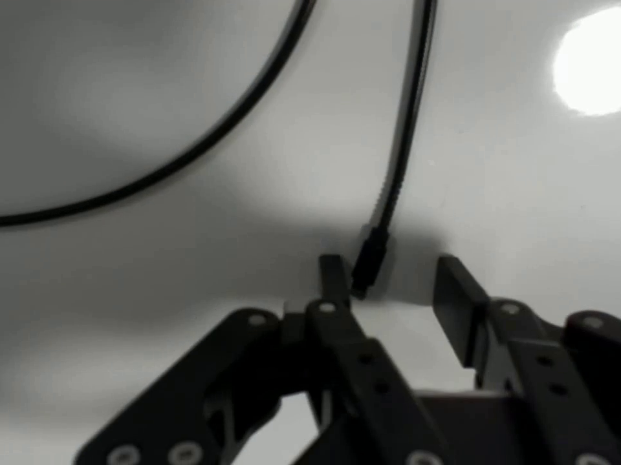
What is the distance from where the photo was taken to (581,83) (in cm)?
14.7

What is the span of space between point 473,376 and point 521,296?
3.9 centimetres

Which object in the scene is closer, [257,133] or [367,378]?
[367,378]

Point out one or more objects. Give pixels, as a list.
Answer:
- charger cable (370, 262)

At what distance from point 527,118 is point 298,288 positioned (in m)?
0.10

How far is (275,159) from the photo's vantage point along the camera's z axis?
0.15 metres

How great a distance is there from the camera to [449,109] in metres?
0.15

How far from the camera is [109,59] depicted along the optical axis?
0.14 m

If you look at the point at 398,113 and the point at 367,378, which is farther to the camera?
the point at 398,113

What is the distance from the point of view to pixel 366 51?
14.2cm

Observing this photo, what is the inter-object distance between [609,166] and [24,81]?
18.7 centimetres

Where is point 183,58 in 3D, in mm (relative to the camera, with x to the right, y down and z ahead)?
(-38, -52, 141)

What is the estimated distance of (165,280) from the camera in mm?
170

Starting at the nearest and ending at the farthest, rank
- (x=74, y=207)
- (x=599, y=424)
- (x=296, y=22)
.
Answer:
(x=599, y=424)
(x=296, y=22)
(x=74, y=207)

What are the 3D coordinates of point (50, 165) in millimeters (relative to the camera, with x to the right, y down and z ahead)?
(-83, -21, 152)

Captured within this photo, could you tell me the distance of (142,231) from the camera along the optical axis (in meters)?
0.16

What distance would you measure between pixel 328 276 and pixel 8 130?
109 millimetres

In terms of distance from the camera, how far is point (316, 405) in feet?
0.39
